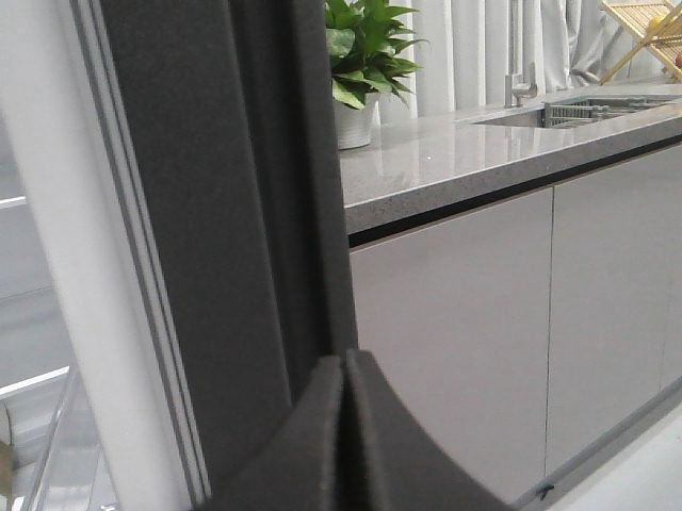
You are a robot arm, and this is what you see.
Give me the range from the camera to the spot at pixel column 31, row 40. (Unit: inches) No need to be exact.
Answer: 6 inches
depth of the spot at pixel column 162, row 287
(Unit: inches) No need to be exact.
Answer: 7 inches
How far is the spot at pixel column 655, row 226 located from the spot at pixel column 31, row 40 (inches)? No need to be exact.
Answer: 52 inches
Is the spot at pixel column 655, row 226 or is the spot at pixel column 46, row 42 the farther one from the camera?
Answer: the spot at pixel column 655, row 226
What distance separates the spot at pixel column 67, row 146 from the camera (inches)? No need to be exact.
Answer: 6 inches
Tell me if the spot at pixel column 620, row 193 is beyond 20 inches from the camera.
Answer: yes
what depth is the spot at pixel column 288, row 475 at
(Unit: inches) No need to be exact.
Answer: 3 inches
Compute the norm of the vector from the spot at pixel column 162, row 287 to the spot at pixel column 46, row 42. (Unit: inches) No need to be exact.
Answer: 3 inches
